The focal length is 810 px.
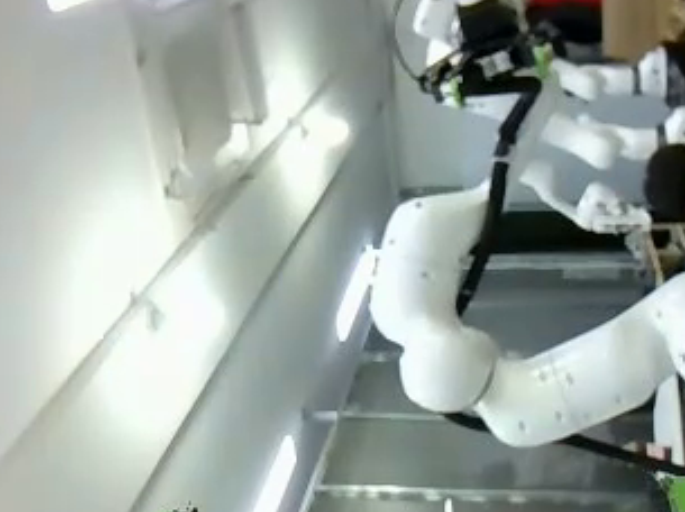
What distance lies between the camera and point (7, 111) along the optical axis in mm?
2410

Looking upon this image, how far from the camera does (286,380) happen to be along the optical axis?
14.375ft

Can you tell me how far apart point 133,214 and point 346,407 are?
2284 mm

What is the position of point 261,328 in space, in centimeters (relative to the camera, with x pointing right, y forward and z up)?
(-41.3, 414.2, -36.7)

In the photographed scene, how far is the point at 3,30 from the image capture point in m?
2.389

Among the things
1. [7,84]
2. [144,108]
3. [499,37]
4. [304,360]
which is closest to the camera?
[499,37]

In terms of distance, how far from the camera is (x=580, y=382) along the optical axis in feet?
3.232

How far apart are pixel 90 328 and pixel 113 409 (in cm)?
31.3

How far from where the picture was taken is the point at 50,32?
2.605 meters

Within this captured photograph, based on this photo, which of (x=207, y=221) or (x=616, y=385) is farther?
(x=207, y=221)

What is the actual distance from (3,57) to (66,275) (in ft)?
2.502

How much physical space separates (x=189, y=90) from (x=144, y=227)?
713mm

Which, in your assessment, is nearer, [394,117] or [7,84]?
[7,84]

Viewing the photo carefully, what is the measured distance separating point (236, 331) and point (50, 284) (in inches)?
52.21

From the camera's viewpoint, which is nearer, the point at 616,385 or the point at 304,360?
the point at 616,385

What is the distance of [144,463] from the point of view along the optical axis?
3.004 metres

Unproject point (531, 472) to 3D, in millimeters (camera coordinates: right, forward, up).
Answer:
(1013, 4222, -1162)

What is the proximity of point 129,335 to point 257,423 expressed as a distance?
1.212m

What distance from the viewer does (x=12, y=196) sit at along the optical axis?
243.3 centimetres

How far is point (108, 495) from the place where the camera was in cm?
277.2

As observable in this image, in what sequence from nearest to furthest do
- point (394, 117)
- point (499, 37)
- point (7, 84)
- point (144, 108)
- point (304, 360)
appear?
point (499, 37) → point (7, 84) → point (144, 108) → point (304, 360) → point (394, 117)

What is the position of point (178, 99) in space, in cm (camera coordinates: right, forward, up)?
(-70.2, 342.5, 67.1)

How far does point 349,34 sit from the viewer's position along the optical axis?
18.180 ft
